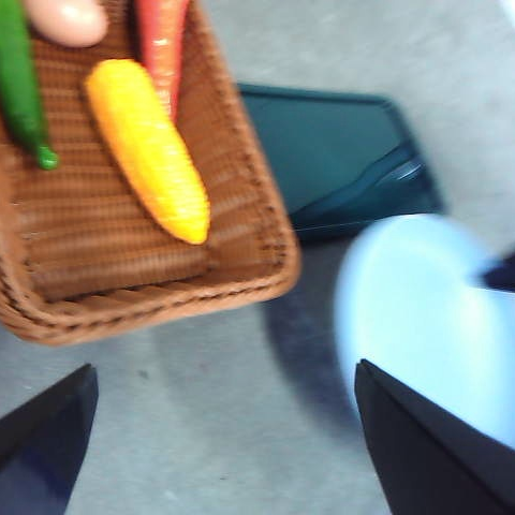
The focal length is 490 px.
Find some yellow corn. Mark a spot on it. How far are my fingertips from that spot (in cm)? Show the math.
Where the fingertips would meet: at (231, 375), depth ≈ 12.3 cm
Yellow corn: at (140, 133), depth ≈ 32.2 cm
Ahead = object depth - fingertip depth = 32.2 - 12.3 = 19.9 cm
Right of the fingertips ≈ -5.9 cm
Down from the fingertips ≈ -11.2 cm
Total distance = sqrt(ahead^2 + right^2 + down^2) = sqrt(19.9^2 + (-5.9)^2 + (-11.2)^2) = 23.6 cm
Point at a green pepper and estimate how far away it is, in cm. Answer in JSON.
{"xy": [1, 16], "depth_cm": 31.9}
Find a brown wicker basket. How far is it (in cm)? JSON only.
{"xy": [77, 267], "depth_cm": 31.2}
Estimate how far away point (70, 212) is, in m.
0.324
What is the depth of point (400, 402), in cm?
9.6
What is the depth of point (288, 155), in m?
0.463
